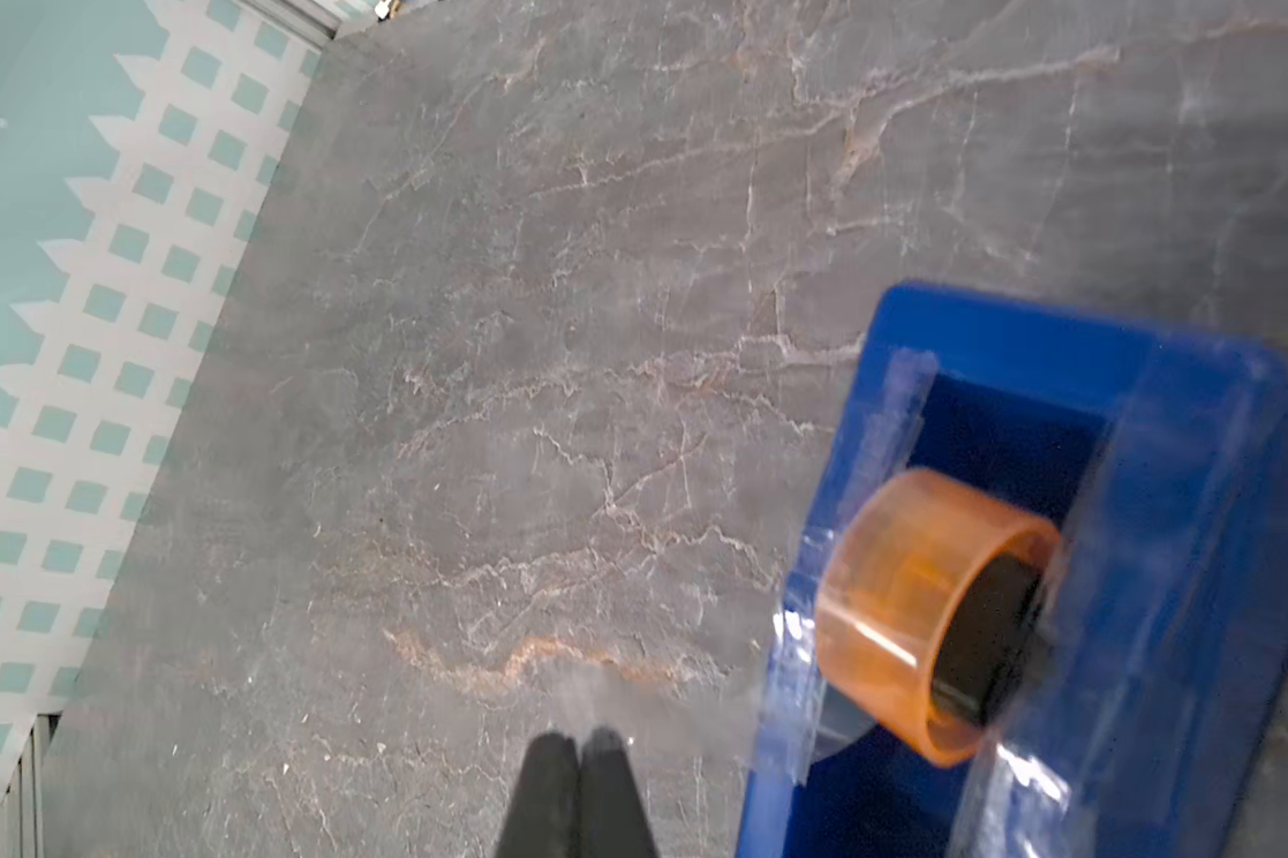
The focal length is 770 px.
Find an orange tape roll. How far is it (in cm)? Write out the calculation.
Position in the image: (933, 537)
Opposite edges: (876, 719), (970, 487)
Apparent span = √((970 − 876)² + (719 − 487)²) = 250 px
Actual span ≈ 4.0 cm
Distance = focal length × actual span / apparent span = 770 × 4.0 / 250 = 12.3 cm
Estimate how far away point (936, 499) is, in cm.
13.4
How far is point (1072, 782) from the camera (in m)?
0.109
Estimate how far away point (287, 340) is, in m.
0.584
